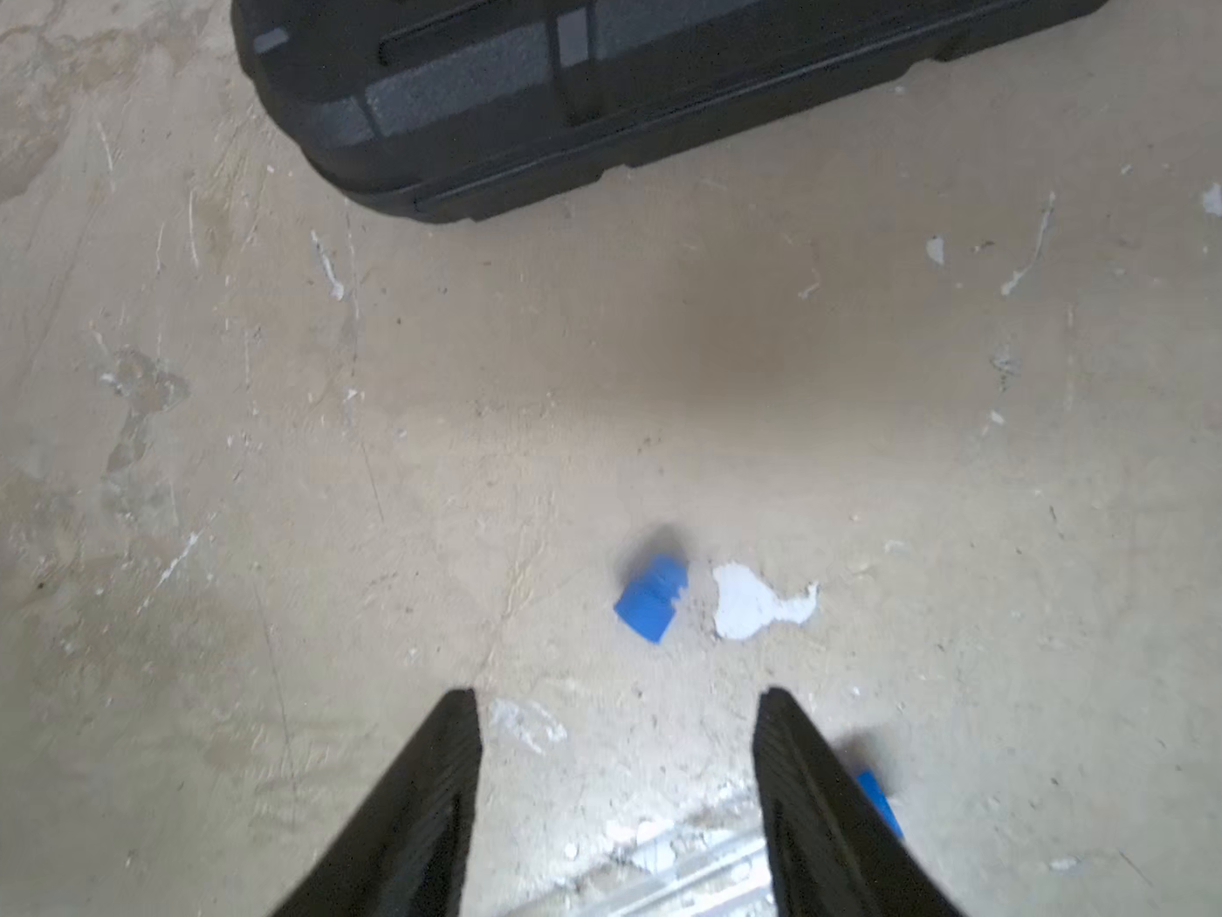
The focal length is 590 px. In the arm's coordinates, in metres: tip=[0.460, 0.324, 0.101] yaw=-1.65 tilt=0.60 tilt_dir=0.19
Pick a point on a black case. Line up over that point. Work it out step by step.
Black case: pixel (497, 34)
Spot straight below the gripper: (661, 613)
Error right in the image ≈ -0.029 m
Error up in the image ≈ 0.125 m
Image right, in the arm's axes = (cos(yaw), sin(yaw)) = (cos(-1.65), sin(-1.65)) = (-0.079, -0.997)
Image up, in the arm's axes = (-sin(yaw), cos(yaw)) = (0.997, -0.079)
Move = error right · image right + error up · image up = -0.029 · (-0.079, -0.997) + 0.125 · (0.997, -0.079) = (0.127, 0.019) m
Target = tip + move = (0.460, 0.324) + (0.127, 0.019) = (0.587, 0.343) m
Length of the move = √(0.127² + 0.019²) = 0.128 m
Lined up to begin with (within 0.02 m)? 0.128 ≥ 0.02, so no
